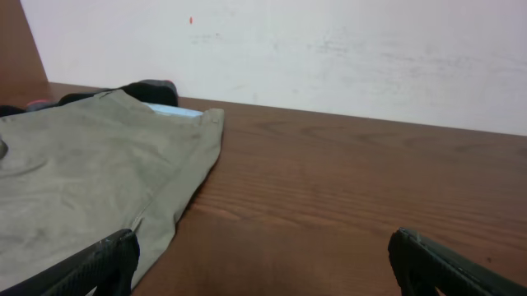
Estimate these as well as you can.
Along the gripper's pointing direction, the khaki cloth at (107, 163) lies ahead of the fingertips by 20.4 centimetres.
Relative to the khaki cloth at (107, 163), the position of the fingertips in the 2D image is lower.
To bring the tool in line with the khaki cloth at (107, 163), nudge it left.
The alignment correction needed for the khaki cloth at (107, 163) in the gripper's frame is 18.8 centimetres to the left and 8.2 centimetres down.
